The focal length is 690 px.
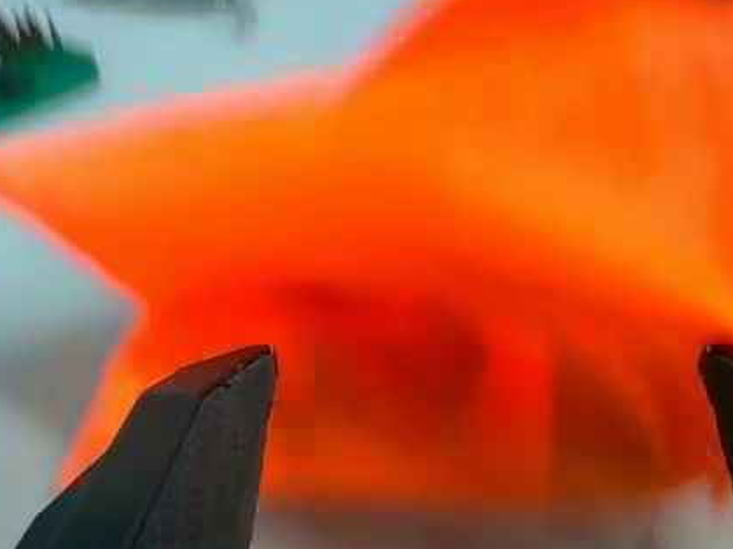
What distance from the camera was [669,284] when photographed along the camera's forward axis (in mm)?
96

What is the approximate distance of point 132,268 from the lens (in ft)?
0.46

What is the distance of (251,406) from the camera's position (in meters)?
0.09

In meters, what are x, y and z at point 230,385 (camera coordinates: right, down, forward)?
(-0.016, 0.013, 0.085)

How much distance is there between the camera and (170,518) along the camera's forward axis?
0.06m

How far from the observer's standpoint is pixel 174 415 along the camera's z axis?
0.07 m

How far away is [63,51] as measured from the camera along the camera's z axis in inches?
14.72

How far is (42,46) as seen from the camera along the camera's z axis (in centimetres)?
37.2

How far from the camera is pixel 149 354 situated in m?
0.15

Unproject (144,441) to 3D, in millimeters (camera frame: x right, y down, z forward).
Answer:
(-22, 17, 70)

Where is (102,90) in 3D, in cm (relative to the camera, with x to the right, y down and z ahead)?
(-13.3, -9.3, 36.8)

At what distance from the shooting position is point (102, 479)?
0.07m
